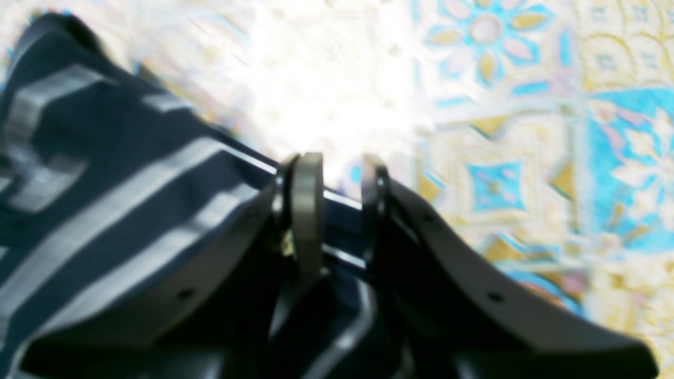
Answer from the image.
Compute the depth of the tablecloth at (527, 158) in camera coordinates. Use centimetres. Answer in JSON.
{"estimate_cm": 14.7}

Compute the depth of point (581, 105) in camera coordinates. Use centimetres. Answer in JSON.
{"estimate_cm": 14.5}

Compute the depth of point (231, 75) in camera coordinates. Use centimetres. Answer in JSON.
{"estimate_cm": 16.6}

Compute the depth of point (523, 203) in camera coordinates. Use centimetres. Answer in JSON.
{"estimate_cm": 14.5}

